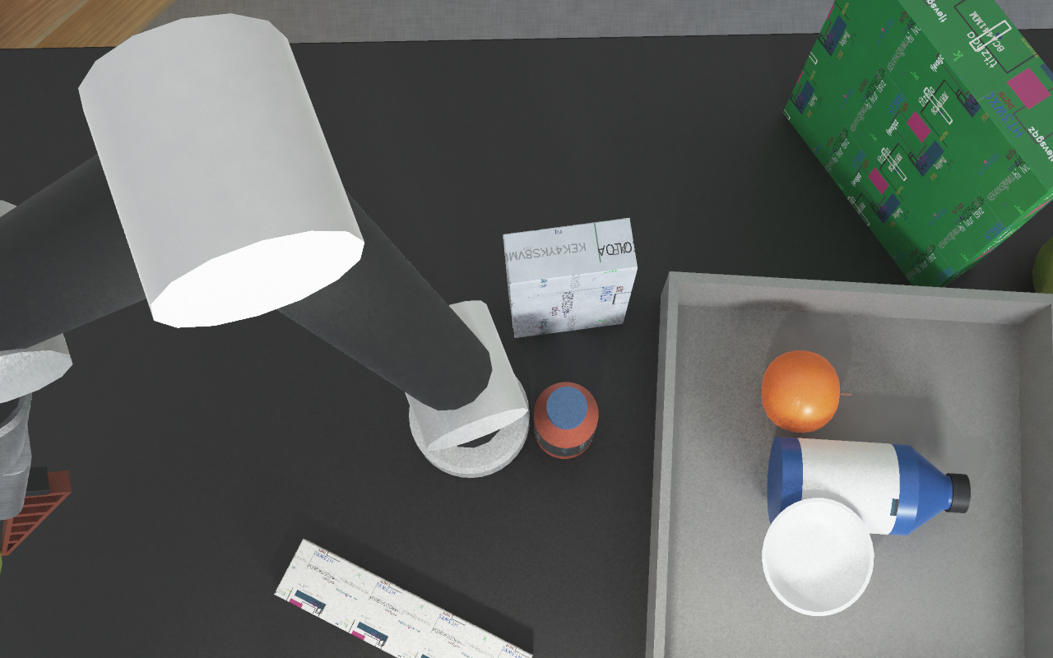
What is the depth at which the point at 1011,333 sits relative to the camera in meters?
1.08

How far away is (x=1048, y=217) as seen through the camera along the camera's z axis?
110.1 centimetres

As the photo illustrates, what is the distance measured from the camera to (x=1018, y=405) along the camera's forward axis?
3.484ft

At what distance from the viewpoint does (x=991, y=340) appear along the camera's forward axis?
3.525 ft

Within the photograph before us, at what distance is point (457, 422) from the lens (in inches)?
33.20

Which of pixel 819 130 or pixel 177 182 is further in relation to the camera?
pixel 819 130

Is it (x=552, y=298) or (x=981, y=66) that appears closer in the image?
(x=981, y=66)

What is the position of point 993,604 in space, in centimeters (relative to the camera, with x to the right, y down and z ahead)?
(36.4, 21.5, 102.7)

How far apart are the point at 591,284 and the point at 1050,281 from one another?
37.7 centimetres

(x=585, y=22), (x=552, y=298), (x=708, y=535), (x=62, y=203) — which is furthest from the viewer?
(x=585, y=22)

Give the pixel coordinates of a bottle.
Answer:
[565, 419]

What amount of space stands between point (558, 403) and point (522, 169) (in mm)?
245

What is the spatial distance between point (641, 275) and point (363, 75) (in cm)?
29.7

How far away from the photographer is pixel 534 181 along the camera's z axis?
1113 mm

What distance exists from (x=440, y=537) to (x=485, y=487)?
53 millimetres

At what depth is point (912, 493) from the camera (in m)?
0.98

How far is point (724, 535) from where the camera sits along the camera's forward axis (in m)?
1.04

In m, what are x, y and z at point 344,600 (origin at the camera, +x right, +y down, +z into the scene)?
(-0.139, 0.207, 1.002)
